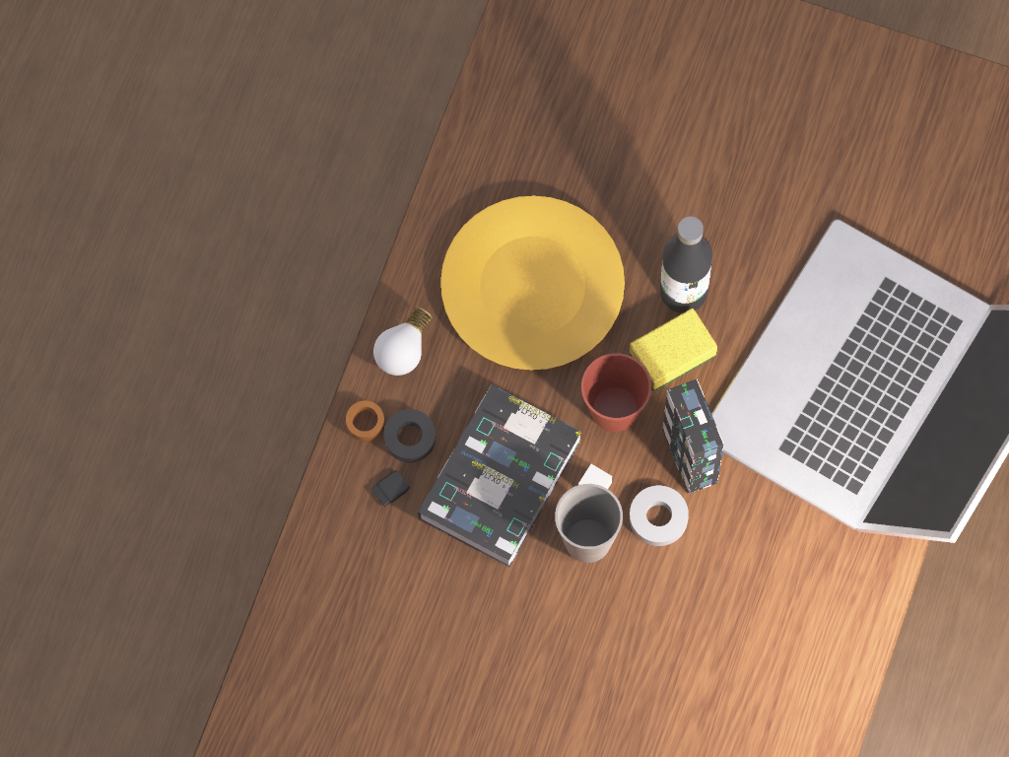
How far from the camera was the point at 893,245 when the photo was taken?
4.283 metres

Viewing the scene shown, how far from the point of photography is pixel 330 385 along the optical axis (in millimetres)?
4901

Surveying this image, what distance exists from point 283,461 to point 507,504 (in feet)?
2.571

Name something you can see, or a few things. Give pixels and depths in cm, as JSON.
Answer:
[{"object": "book", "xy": [500, 475], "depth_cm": 416.5}, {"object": "bottle", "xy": [686, 267], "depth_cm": 411.4}]

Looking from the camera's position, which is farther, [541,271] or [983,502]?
[983,502]

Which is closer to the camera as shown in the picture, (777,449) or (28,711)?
(777,449)

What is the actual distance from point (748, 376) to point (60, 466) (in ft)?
3.764

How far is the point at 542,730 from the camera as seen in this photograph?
13.475 feet

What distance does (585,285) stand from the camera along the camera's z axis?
4.269 m

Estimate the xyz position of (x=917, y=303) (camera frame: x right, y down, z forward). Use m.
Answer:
(0.515, -0.094, 4.246)

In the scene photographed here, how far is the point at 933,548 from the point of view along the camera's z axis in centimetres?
481.7

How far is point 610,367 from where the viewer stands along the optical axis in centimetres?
417.5

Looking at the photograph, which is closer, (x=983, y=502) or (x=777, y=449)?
(x=777, y=449)

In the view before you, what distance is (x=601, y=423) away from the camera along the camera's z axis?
4178 mm

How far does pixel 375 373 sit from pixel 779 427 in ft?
1.661

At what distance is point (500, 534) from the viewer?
13.594 ft

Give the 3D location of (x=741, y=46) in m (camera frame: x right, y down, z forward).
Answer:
(0.304, -0.425, 4.365)

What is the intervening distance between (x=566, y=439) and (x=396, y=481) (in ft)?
0.707
